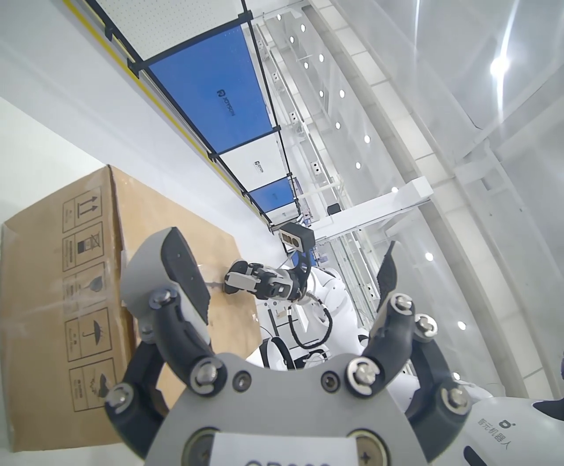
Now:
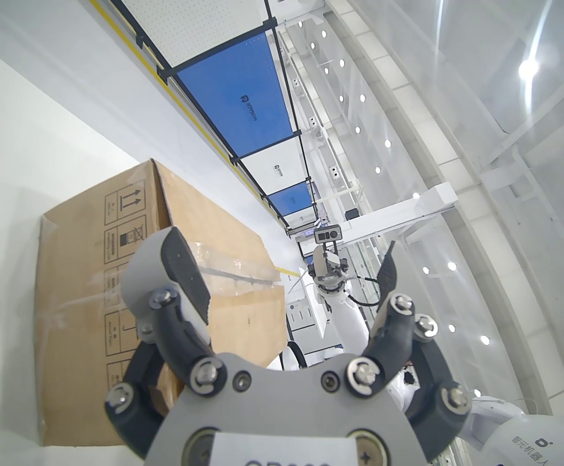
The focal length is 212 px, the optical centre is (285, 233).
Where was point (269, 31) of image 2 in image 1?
[245, 25]
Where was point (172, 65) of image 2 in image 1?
[144, 58]
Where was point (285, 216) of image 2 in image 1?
[268, 212]
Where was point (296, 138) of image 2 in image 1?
[275, 134]
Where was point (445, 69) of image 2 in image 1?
[421, 66]
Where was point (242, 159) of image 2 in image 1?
[221, 156]
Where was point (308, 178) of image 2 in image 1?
[289, 174]
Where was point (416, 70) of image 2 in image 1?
[393, 67]
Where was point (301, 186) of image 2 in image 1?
[282, 181]
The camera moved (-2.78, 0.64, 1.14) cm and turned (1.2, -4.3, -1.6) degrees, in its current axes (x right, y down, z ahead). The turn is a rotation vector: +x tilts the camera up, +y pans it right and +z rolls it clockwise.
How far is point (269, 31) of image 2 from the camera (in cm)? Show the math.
Match in image 1: (245, 25)
Lens distortion: too large to triangulate
Depth ≈ 191.4 cm
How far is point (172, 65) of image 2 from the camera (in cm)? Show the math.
Match in image 1: (144, 58)
Lens distortion: too large to triangulate
Depth ≈ 187.0 cm
